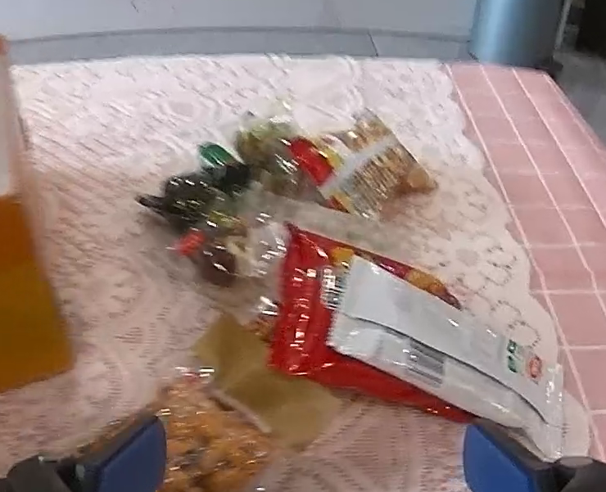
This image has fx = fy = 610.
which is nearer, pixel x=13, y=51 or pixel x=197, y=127 In the comparison between pixel x=13, y=51 and pixel x=197, y=127, the closer to the camera is pixel x=197, y=127.
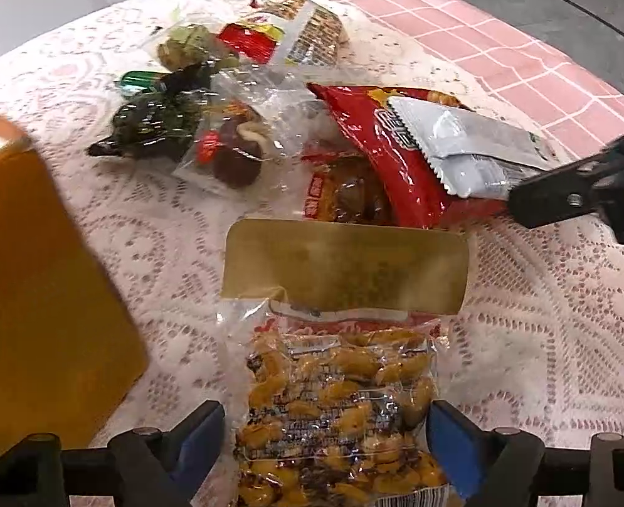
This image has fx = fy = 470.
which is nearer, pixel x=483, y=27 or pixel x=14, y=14 In the comparison between pixel x=483, y=27 and pixel x=14, y=14, the closer to the camera is pixel x=483, y=27.
